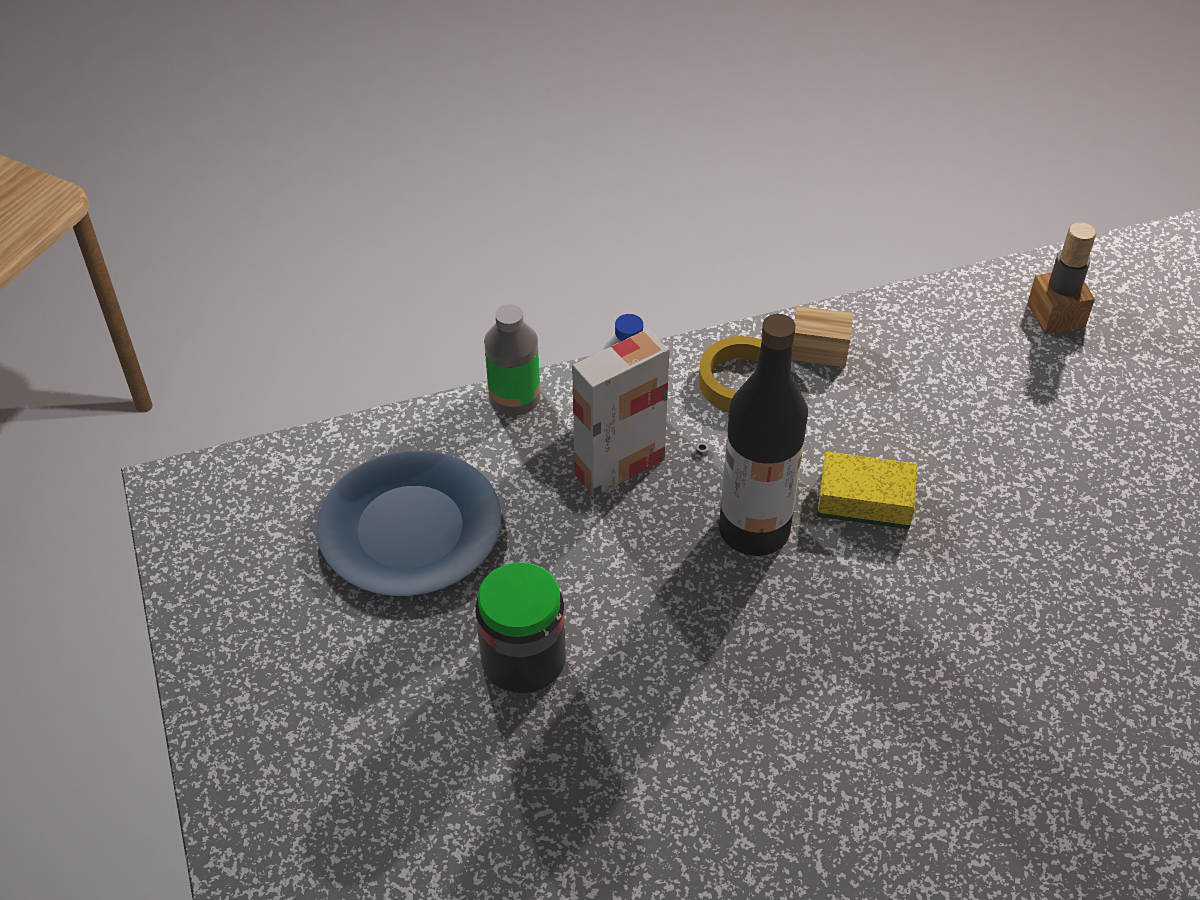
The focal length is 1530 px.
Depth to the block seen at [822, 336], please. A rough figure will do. 174 centimetres
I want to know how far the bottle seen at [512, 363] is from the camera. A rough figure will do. 166 centimetres
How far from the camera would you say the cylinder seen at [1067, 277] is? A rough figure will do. 176 centimetres
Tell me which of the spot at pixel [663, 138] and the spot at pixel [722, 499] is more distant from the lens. the spot at pixel [663, 138]
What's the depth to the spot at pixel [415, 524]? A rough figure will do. 162 centimetres
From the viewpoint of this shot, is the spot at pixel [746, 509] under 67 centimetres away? no
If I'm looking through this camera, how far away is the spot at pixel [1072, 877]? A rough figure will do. 136 centimetres
